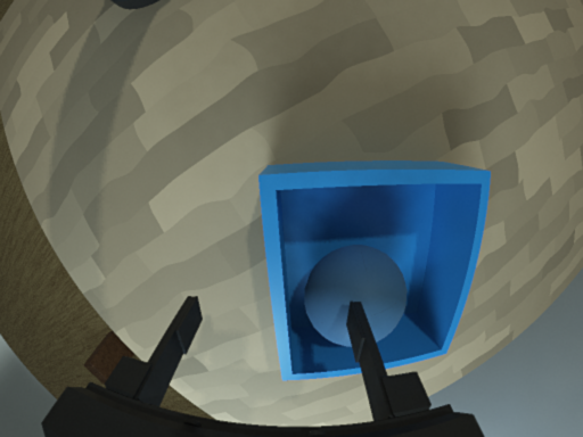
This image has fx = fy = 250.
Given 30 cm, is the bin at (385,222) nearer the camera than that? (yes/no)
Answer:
Yes.
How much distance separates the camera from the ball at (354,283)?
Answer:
12.9 cm.
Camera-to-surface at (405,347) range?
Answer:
16.7 cm.
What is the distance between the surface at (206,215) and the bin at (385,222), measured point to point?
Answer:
13.5 cm.
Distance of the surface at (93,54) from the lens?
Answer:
13.5 cm.
